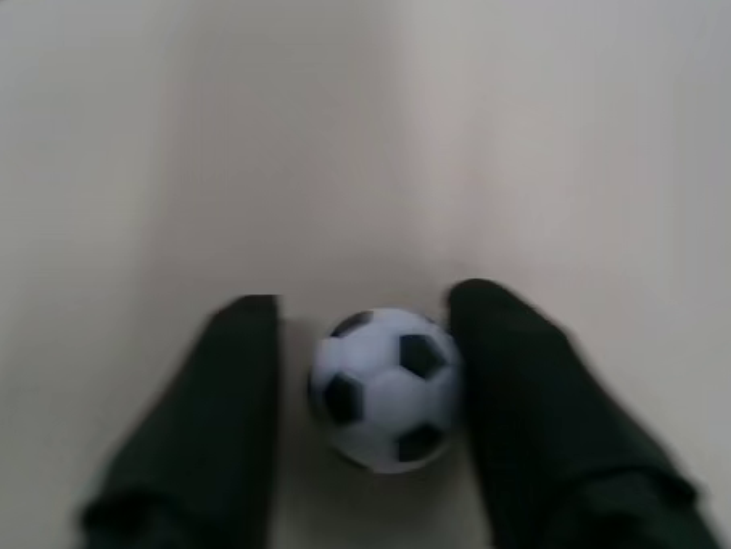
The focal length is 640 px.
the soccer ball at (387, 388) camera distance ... 79 mm
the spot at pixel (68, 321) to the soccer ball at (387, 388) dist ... 59 mm
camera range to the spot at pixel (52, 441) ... 96 mm
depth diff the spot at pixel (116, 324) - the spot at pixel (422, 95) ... -24 mm
